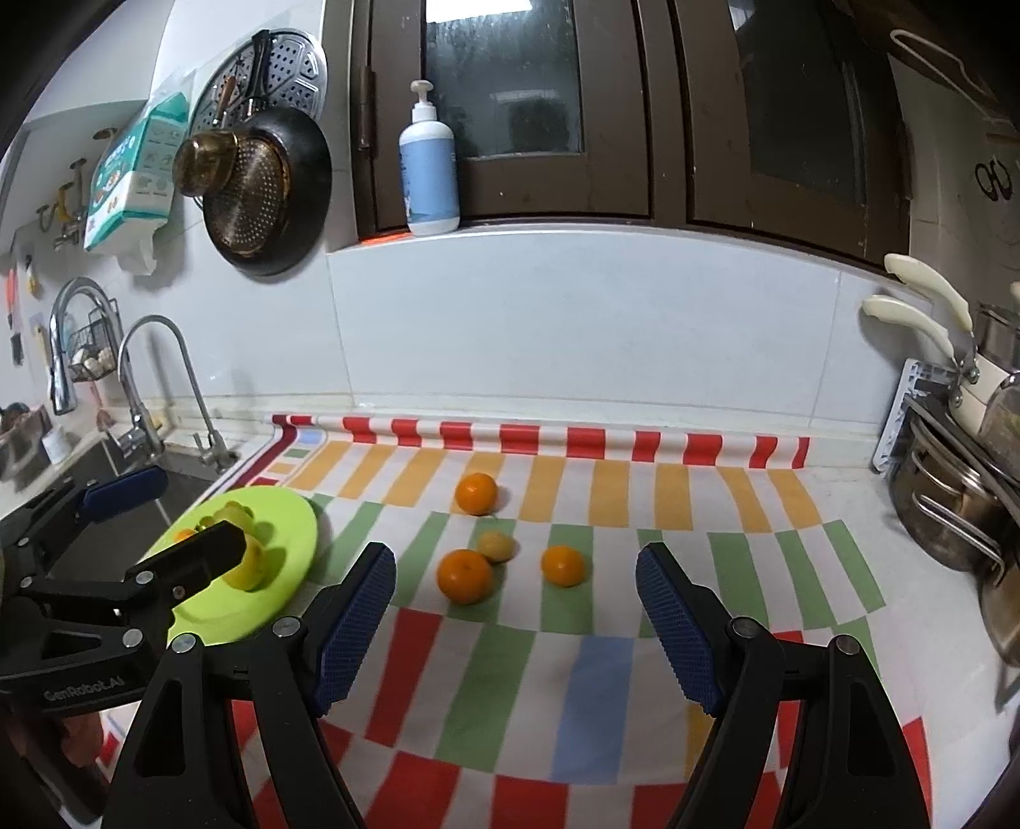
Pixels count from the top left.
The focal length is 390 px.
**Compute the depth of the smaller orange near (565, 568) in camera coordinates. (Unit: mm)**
About 280 millimeters.

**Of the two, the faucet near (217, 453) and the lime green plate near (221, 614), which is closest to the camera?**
The lime green plate.

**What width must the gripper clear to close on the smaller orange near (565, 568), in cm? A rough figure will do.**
About 3 centimeters.

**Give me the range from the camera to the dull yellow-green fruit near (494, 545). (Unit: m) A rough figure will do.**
About 0.31 meters.

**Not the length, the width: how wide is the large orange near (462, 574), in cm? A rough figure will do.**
About 4 centimeters.

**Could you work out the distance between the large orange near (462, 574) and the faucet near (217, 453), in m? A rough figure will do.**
About 0.45 meters.

